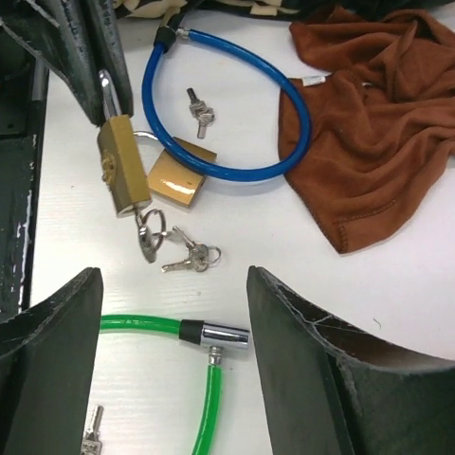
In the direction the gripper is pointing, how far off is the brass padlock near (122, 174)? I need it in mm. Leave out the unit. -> 23
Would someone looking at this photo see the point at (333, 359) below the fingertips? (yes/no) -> yes
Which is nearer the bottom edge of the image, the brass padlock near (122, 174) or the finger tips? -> the finger tips
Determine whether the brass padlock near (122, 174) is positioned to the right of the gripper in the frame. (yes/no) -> no
